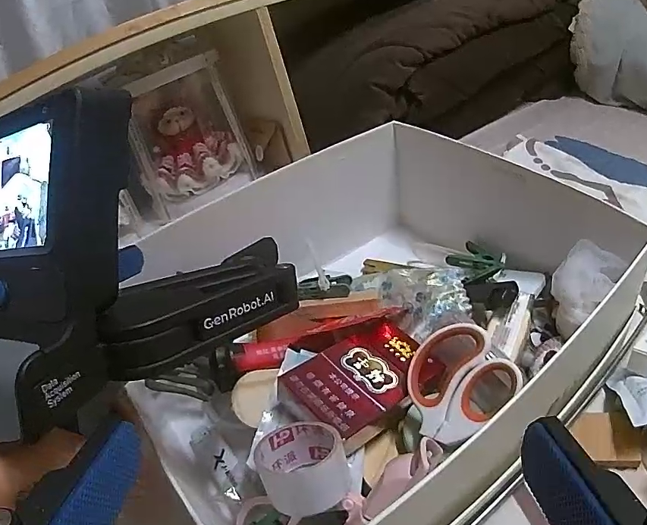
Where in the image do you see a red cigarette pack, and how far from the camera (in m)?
(355, 382), 0.257 m

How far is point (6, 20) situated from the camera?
0.565 meters

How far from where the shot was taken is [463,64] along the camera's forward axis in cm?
62.4

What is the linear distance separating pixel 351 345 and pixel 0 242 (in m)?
0.204

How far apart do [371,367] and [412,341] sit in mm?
35

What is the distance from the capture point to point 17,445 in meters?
0.108

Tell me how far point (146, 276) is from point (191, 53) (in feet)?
1.239

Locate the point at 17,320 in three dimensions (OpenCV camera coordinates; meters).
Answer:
(-0.098, 0.017, 0.126)

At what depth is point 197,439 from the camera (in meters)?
0.305

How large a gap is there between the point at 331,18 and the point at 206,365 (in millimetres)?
675

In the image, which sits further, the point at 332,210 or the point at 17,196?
the point at 332,210

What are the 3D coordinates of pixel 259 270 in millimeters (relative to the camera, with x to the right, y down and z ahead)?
(-26, 3, 191)

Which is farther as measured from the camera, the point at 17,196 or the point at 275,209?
the point at 275,209

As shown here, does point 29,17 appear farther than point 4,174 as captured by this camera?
Yes

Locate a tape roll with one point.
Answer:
[303, 461]

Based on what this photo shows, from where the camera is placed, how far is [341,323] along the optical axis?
0.974 feet

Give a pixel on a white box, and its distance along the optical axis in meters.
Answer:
(594,325), 0.212 meters

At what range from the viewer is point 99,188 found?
5.31 inches

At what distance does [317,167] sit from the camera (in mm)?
392

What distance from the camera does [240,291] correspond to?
0.173m
